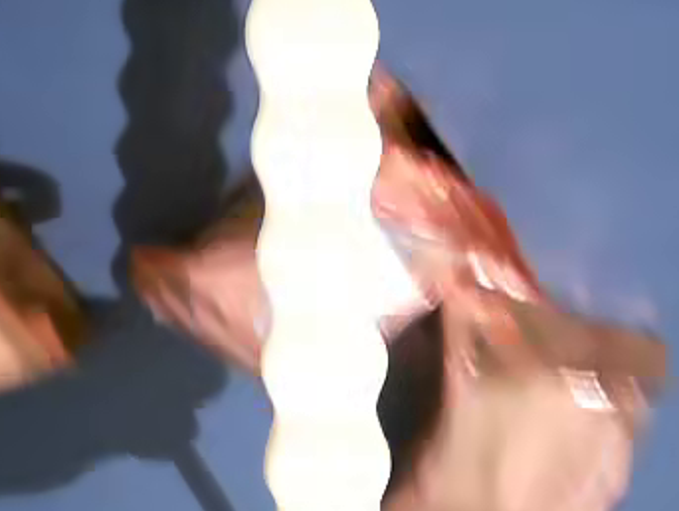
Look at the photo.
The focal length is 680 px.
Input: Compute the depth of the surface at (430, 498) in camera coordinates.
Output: 123 mm
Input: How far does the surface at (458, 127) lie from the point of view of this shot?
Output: 118 mm
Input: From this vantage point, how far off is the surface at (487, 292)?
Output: 118 mm
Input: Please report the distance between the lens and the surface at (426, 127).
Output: 117 mm
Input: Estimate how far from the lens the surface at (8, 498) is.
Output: 127 mm
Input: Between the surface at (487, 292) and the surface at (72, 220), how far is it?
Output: 70 mm
